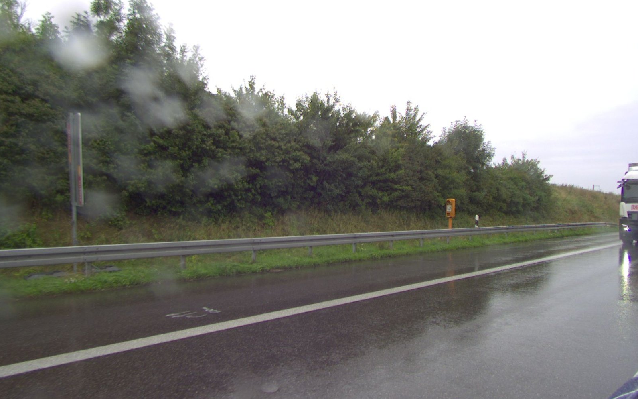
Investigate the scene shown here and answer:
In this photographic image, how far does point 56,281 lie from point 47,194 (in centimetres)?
492

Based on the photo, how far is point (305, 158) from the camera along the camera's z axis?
16098mm

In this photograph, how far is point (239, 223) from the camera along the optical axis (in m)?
14.6

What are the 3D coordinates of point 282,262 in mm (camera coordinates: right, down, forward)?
(-974, 1601, 10404)

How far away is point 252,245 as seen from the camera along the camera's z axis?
1024cm

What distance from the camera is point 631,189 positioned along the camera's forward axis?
20.2m

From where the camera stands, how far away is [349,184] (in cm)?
1959

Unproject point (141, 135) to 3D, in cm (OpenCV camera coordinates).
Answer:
(-569, -198, 1249)

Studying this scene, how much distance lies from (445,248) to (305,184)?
630 centimetres

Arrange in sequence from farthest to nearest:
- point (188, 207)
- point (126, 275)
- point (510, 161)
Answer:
point (510, 161)
point (188, 207)
point (126, 275)

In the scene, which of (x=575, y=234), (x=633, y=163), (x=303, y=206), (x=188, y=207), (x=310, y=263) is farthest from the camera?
(x=575, y=234)

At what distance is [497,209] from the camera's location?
94.6 feet

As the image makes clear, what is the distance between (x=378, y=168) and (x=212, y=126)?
9.89 m

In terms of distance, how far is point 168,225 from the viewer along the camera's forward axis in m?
12.8

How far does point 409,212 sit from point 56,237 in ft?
56.2

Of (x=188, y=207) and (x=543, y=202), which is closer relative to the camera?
(x=188, y=207)

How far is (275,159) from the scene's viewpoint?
15.3m

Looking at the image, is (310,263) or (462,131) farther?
(462,131)

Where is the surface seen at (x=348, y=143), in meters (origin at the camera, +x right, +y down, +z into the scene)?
(1.37, -2.55, 18.99)

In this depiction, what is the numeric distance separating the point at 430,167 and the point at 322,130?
8.22 metres

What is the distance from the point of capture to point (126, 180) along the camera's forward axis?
11.7 metres

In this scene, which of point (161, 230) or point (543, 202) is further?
point (543, 202)

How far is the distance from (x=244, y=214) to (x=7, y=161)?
7.54m
